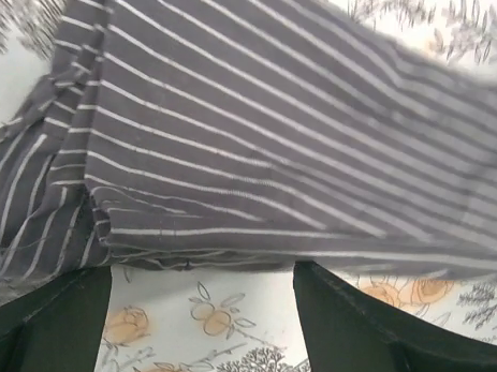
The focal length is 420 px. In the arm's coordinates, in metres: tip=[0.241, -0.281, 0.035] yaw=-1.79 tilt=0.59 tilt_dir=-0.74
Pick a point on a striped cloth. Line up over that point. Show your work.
Striped cloth: at (217, 120)
Spot straight below the gripper: (194, 256)
Offset right in the image ≈ 0.010 m
Offset up in the image ≈ 0.049 m
Image right, in the arm's axes = (cos(yaw), sin(yaw)) = (cos(-1.79), sin(-1.79)) = (-0.217, -0.976)
Image up, in the arm's axes = (-sin(yaw), cos(yaw)) = (0.976, -0.217)
Move = offset right × image right + offset up × image up = 0.010 × (-0.217, -0.976) + 0.049 × (0.976, -0.217) = (0.046, -0.020) m
Target = tip + move = (0.241, -0.281) + (0.046, -0.020) = (0.287, -0.301) m
Distance to move = √(0.046² + (-0.020)²) = 0.050 m
Lined up already (within 0.02 m)? 0.050 ≥ 0.02, so no
